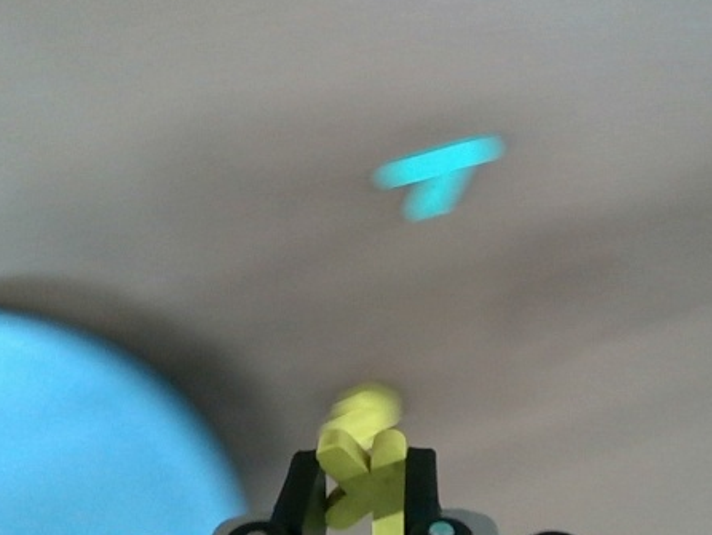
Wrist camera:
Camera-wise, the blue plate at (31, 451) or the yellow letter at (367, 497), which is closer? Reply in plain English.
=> It looks like the yellow letter is nearer.
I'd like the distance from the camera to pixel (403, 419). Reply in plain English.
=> About 250 millimetres from the camera.
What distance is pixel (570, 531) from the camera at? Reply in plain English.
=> Approximately 261 millimetres.
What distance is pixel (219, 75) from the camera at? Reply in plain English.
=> Looks like 211 millimetres.
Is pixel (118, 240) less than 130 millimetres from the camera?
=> No.
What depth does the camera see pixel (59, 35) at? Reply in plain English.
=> Approximately 212 millimetres.
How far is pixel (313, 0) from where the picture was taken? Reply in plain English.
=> The depth is 199 millimetres.
